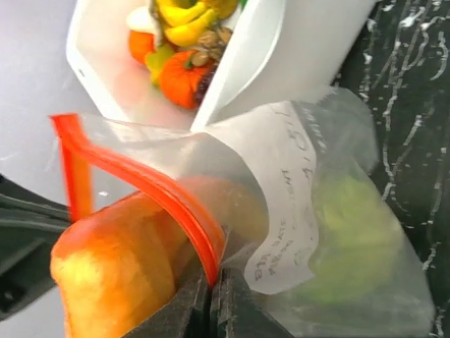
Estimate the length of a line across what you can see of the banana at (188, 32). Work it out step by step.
Real span ≈ 7.1 cm
Edges: (169, 41), (217, 19)
Apparent span = √((217 - 169)² + (41 - 19)²) = 53 px
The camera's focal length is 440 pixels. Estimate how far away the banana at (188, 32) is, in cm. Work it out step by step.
Distance = focal length × real span / apparent span = 440 × 7.1 / 53 = 58.9 cm
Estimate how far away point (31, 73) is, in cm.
64.9
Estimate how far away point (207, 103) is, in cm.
36.4
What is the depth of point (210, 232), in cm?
13.6
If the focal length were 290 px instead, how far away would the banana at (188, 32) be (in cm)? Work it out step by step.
Distance = focal length × real span / apparent span = 290 × 7.1 / 53 = 38.8 cm
